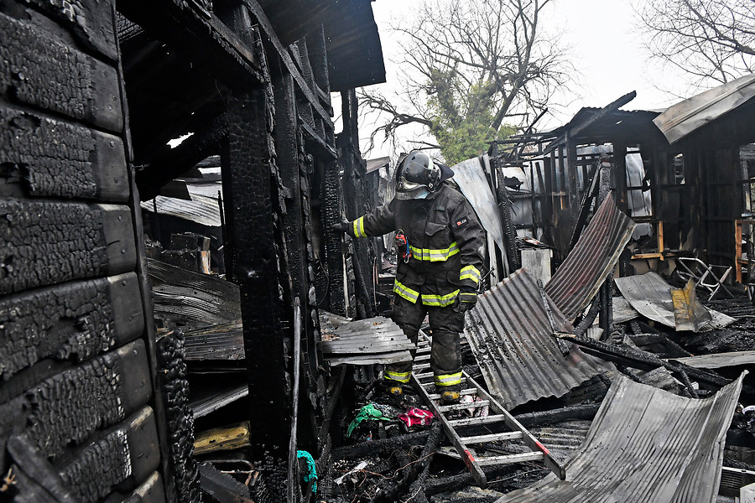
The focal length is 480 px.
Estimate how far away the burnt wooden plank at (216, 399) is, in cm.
308.0
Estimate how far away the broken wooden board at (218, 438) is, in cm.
300.2
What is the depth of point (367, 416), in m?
4.20
